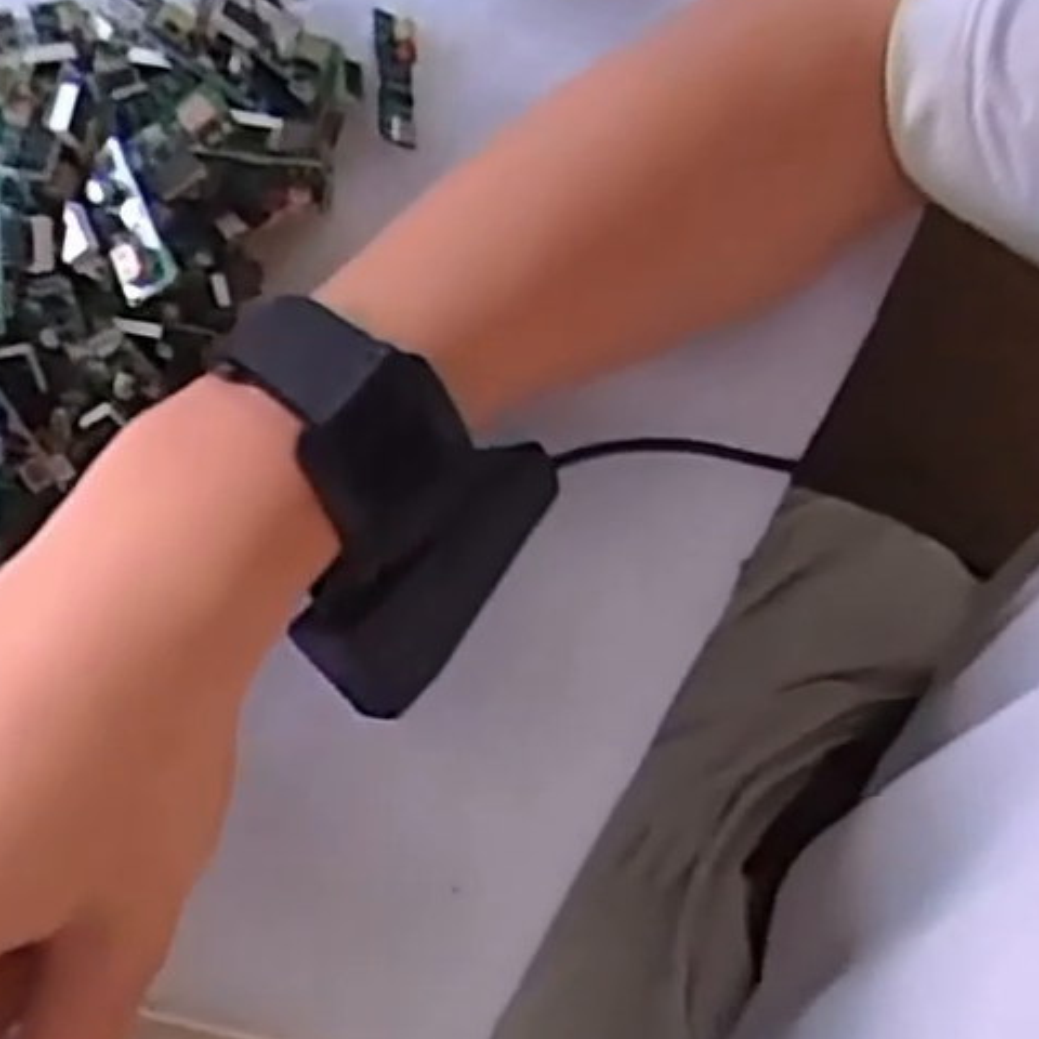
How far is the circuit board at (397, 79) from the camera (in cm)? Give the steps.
Opposite edges: (393, 12), (393, 146)
Actual size: about 3.7 cm
Size in the image = 146 - 12 = 134 px
Focal length: about 1380 px
Distance = focal length * actual size / size in the image = 1380 * 3.7 / 134 = 38.1 cm
